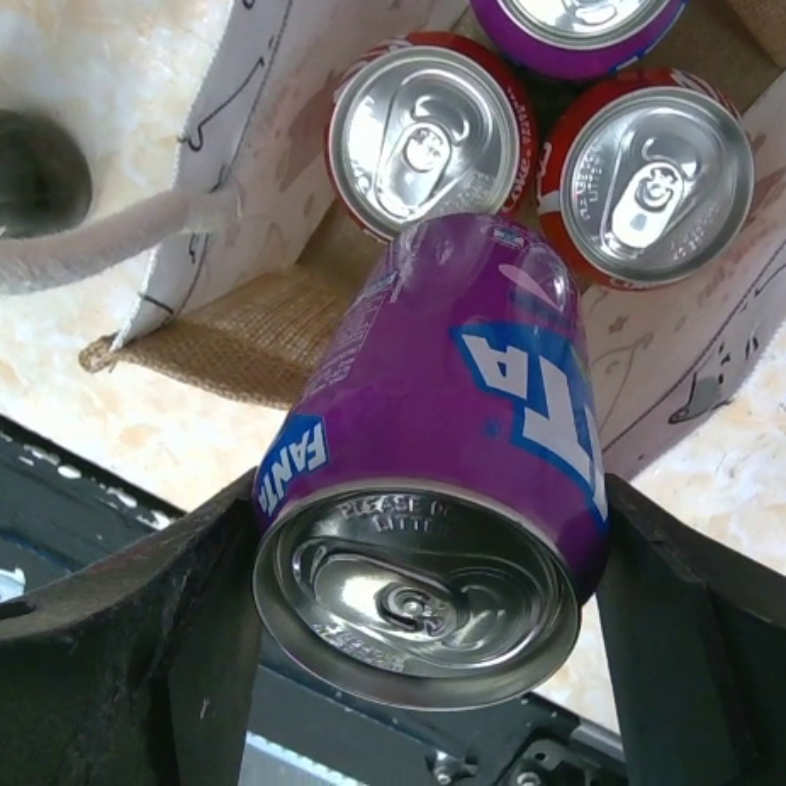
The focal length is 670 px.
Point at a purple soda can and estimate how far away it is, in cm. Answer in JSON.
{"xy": [442, 413], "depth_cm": 10.3}
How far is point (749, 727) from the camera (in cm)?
6.5
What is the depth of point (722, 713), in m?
0.071
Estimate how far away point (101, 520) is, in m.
0.374
